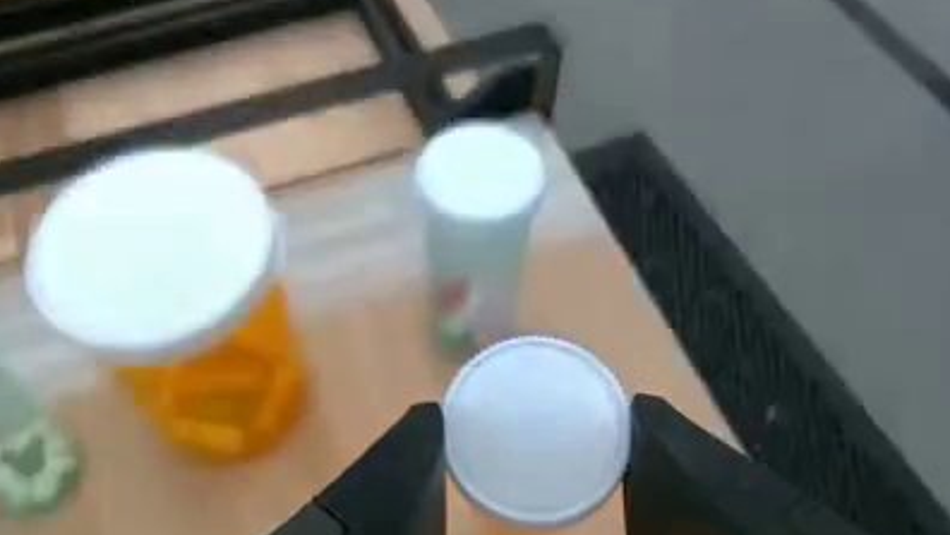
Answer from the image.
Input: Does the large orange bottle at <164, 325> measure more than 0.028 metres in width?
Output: yep
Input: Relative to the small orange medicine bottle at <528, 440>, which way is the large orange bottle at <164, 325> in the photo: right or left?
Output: left
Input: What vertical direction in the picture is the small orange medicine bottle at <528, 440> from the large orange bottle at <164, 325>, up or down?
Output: down
